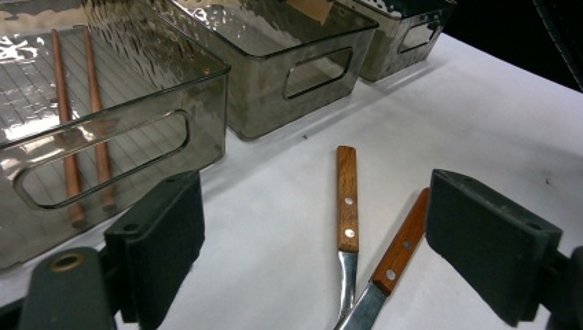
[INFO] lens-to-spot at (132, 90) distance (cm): 26.7
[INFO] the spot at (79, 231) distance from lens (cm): 16.8
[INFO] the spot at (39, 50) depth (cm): 28.7
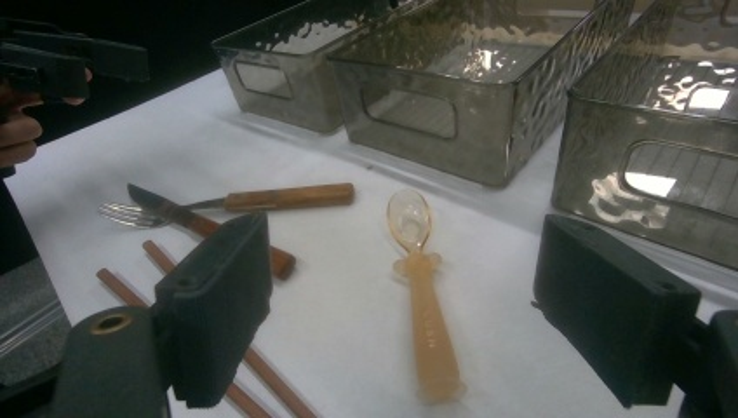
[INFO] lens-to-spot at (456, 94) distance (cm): 23.1
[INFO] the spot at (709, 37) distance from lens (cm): 33.4
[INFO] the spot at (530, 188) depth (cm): 25.6
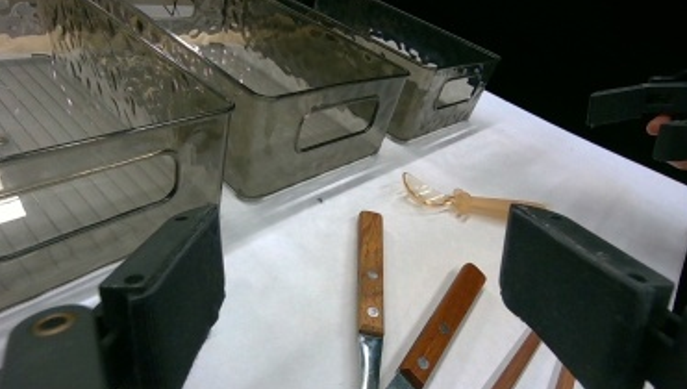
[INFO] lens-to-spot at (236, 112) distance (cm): 23.6
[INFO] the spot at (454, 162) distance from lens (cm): 39.2
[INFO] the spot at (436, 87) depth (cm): 37.3
